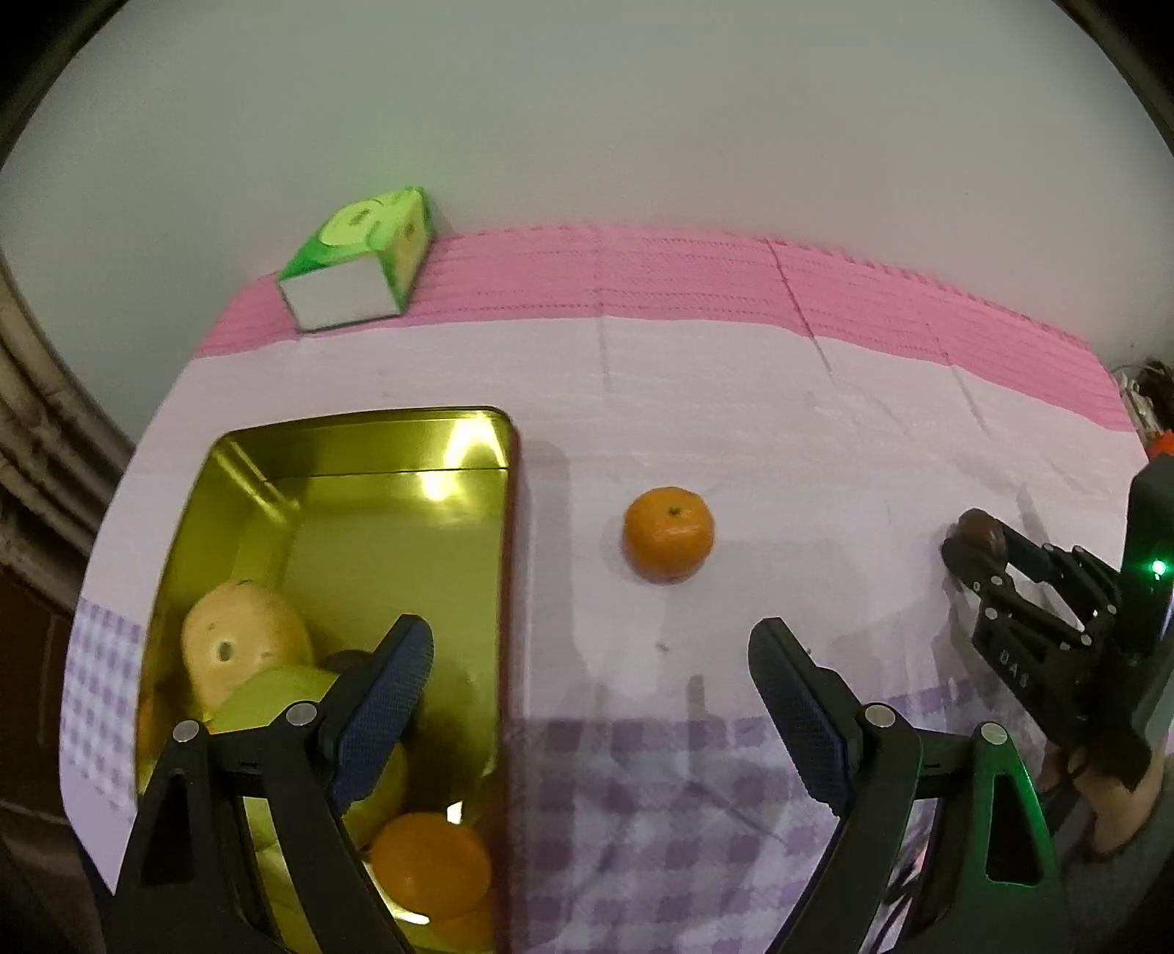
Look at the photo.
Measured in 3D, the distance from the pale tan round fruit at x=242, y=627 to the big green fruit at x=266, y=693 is 5.6 cm.
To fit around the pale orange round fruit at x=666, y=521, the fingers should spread 3.8 cm.
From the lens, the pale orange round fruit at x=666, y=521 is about 17.9 cm away.
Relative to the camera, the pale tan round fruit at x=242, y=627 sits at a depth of 13.4 cm.
